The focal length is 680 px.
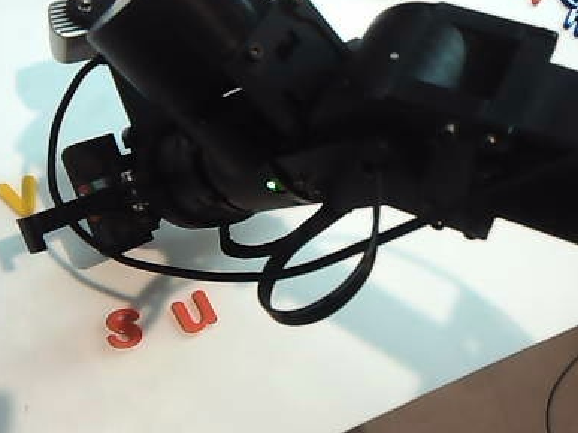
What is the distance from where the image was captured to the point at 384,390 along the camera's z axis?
0.472 m

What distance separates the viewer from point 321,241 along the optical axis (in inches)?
19.14

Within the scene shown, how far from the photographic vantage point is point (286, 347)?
456mm

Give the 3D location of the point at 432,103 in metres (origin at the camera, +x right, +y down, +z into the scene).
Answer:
(0.044, -0.035, 0.207)

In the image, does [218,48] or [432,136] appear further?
[218,48]

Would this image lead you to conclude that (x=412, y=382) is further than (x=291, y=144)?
Yes

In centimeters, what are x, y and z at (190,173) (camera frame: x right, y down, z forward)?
(-4.5, -2.0, 31.4)

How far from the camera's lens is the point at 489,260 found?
0.533m

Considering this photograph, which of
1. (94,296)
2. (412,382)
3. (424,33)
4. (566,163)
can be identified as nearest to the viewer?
(566,163)

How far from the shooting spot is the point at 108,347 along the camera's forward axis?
418 millimetres

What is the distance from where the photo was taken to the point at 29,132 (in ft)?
1.431

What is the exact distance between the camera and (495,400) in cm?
133.8

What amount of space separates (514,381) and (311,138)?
1.264 m

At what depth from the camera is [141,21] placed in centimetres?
23.2

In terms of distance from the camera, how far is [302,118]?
244 millimetres

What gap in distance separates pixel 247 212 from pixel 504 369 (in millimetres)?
1191

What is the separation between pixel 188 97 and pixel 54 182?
0.584 feet

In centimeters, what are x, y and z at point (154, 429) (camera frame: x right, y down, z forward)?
(-8.0, 12.7, 41.4)

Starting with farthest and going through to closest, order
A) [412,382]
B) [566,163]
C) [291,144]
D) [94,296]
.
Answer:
[412,382] > [94,296] > [291,144] > [566,163]

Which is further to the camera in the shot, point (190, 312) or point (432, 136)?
point (190, 312)

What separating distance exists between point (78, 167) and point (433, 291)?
0.280 metres

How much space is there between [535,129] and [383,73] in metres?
0.052

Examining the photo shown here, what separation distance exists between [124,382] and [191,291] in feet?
0.223
